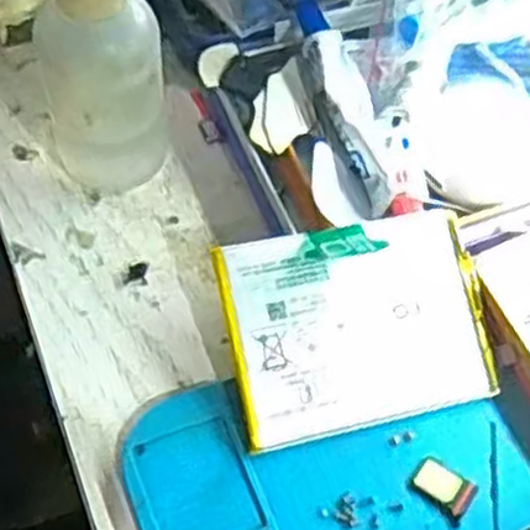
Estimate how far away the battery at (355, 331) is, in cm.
28.0
